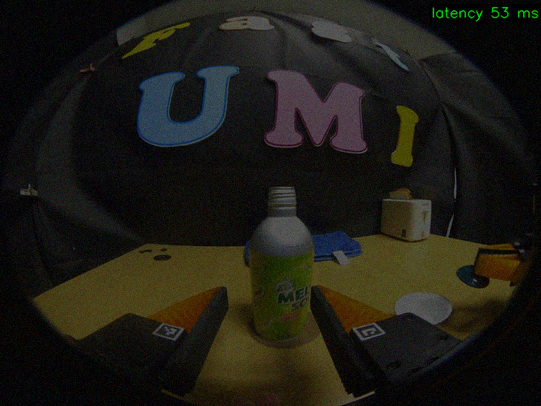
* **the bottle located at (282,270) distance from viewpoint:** 14 cm
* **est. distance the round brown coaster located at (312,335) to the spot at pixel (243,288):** 18 cm
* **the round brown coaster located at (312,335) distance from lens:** 16 cm
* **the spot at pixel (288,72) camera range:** 42 cm
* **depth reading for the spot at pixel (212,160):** 47 cm
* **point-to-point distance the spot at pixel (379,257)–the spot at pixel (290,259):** 42 cm
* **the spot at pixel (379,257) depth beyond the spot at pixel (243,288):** 11 cm
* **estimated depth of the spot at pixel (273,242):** 15 cm
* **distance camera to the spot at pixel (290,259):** 14 cm
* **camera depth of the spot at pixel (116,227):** 45 cm
